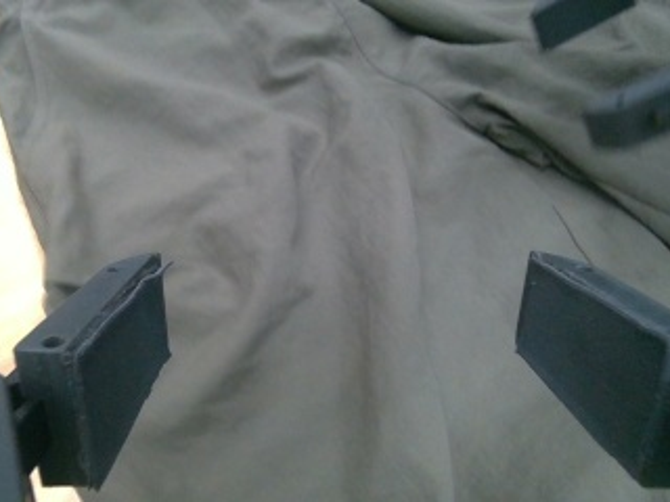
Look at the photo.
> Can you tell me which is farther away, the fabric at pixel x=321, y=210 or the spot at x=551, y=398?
the fabric at pixel x=321, y=210
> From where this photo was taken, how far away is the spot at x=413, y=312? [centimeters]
about 21.6 cm
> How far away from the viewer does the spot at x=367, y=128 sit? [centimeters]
about 28.4 cm
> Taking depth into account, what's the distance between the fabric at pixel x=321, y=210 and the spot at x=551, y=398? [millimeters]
about 138 mm
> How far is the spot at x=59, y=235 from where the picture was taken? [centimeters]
about 21.2 cm
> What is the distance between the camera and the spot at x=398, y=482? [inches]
about 6.8 in
